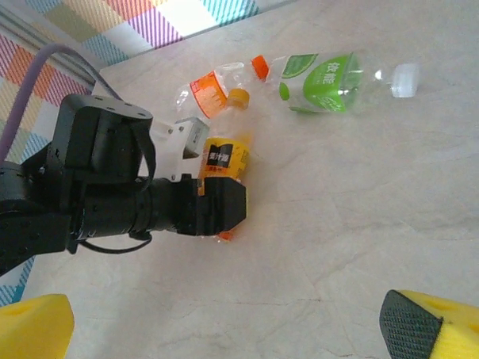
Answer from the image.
Q: If the picture were rotated 90 degrees to the right, would the green-labelled bottle @ <328, 78> sit above or below the orange label @ <205, 89>? Return JSON.
A: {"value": "below"}
Q: If the orange label @ <205, 89> started tipping sideways toward the green-labelled bottle @ <328, 78>, which side of the orange label @ <205, 89>, left or right as the camera sees it, would need a brace? Return JSON.
A: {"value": "right"}
